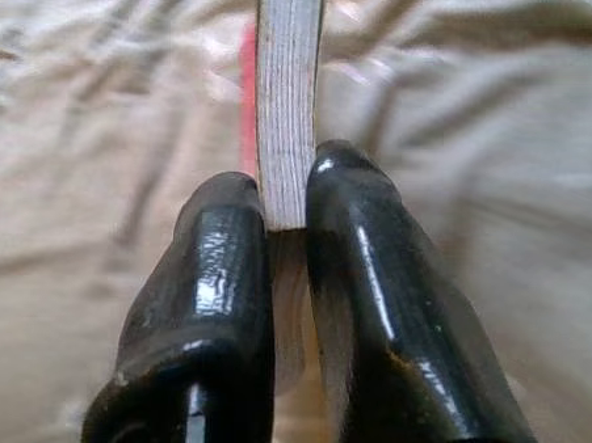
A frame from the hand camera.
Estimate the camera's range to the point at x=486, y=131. 27.8 cm
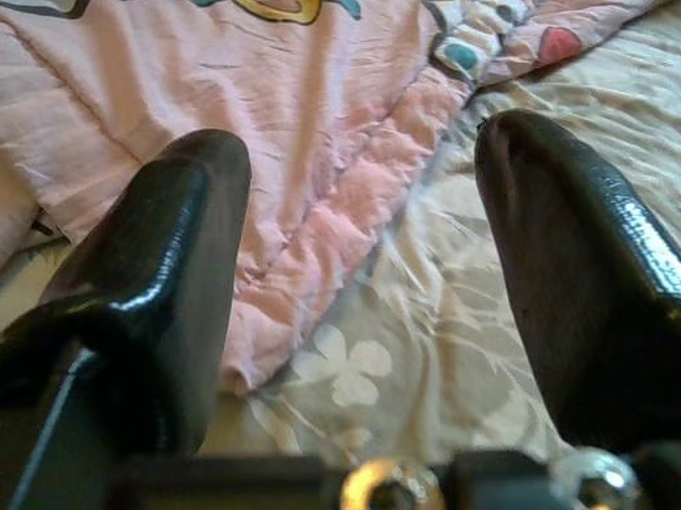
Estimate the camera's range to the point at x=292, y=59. 39.0 cm
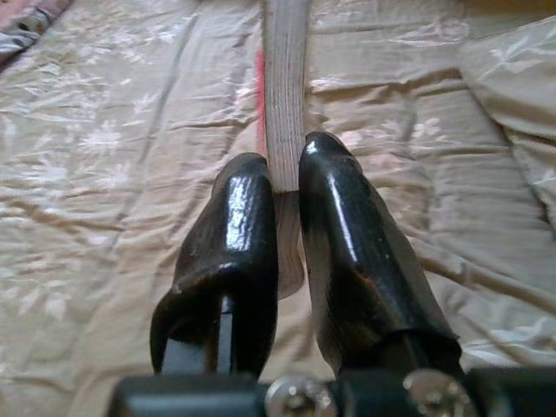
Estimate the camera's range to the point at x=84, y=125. 64.8 cm
